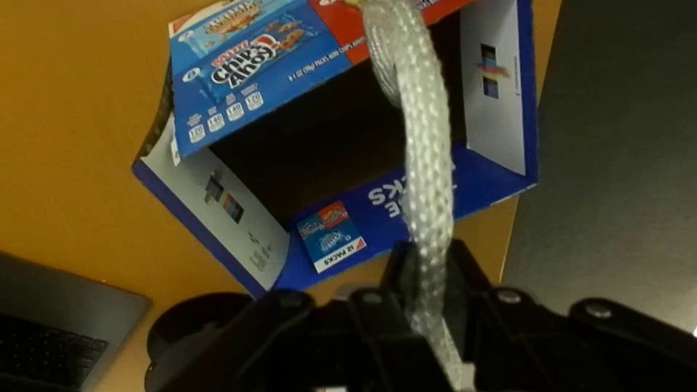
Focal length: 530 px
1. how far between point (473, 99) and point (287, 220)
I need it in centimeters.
Around 19.5 cm
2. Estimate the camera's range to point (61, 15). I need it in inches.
Around 18.5 in
